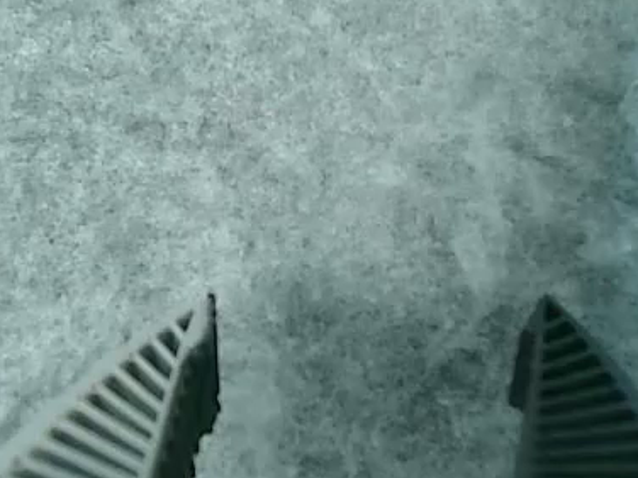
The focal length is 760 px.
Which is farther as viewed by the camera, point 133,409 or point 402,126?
point 402,126

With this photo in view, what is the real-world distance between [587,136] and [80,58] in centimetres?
10.1

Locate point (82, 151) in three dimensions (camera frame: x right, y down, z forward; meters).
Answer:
(-0.047, -0.017, 0.150)

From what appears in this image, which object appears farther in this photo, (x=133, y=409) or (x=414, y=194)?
(x=414, y=194)

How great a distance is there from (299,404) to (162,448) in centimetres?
4.9

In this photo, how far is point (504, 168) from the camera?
147mm

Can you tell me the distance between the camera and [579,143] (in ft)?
0.483

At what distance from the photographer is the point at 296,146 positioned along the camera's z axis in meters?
0.149

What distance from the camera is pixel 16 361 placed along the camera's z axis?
0.143m

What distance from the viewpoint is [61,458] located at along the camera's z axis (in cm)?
9.1

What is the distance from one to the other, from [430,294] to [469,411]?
22 mm

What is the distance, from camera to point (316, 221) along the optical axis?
0.146 metres

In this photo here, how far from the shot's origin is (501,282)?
14.3cm

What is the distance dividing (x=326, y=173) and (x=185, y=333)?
48 mm

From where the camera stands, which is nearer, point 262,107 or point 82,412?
point 82,412

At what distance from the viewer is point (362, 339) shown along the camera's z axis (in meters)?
0.142

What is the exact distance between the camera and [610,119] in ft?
0.485

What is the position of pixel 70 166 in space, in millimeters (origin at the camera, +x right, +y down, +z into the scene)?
(-49, -14, 149)

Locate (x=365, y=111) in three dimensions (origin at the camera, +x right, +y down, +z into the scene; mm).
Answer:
(9, -25, 150)

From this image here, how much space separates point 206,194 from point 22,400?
0.051 metres

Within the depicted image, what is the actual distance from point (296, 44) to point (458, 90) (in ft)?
0.110
